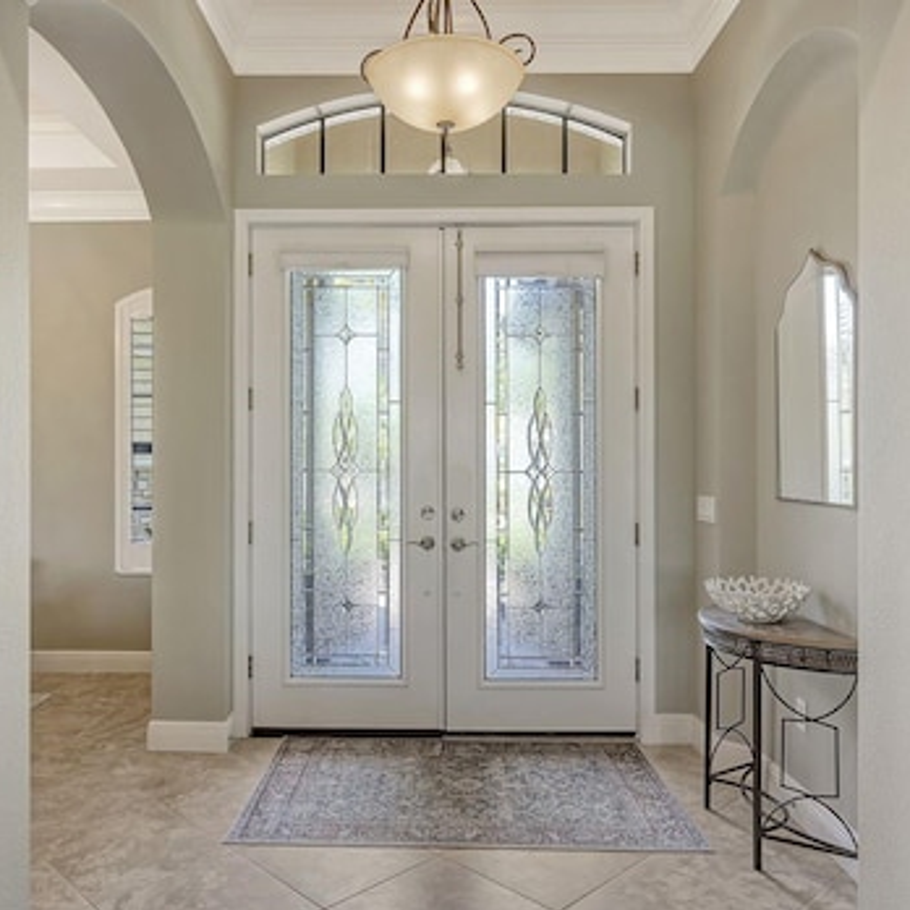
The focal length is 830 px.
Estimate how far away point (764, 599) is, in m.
2.859
